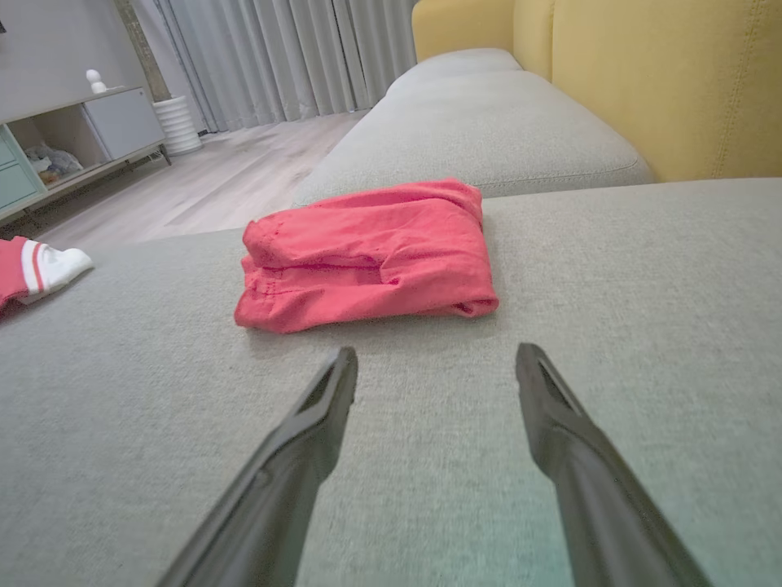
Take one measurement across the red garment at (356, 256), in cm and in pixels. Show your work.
Actual span ≈ 16.2 cm
Opposite edges: (242, 266), (485, 246)
Span in pixels = √((485 - 242)² + (266 - 246)²) = 244 px
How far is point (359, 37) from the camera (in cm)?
308.1
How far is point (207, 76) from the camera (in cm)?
327.5
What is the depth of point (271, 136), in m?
2.944
